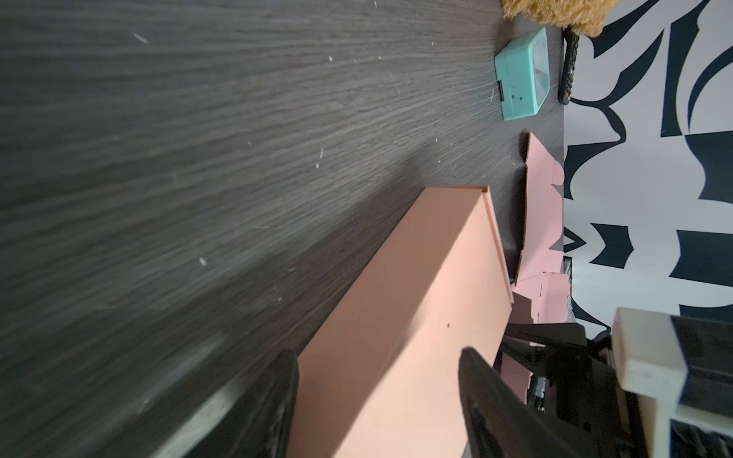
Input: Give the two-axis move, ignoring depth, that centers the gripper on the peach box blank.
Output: Roughly 23 mm to the right and 6 mm up.
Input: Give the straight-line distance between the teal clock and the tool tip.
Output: My estimate: 259 mm.
